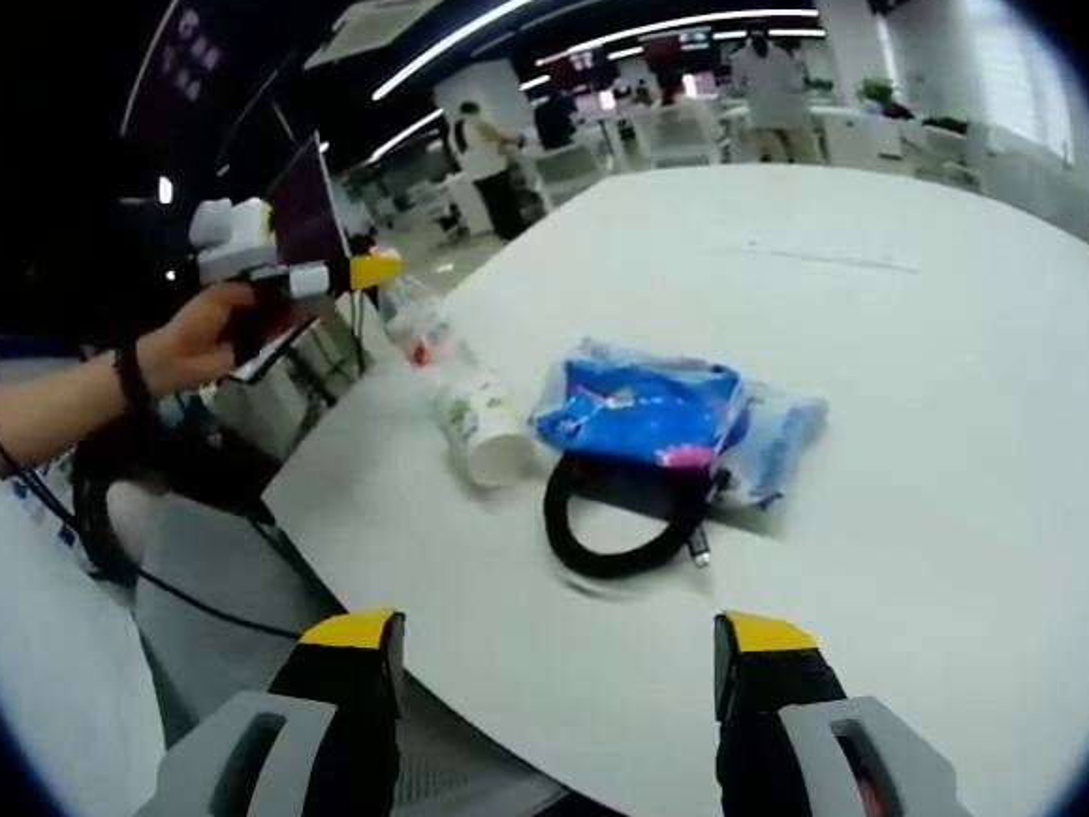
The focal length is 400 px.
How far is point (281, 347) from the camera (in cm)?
48.2
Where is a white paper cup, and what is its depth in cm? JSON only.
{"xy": [478, 418], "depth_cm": 29.5}
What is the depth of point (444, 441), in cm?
39.3
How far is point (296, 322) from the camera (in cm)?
30.3
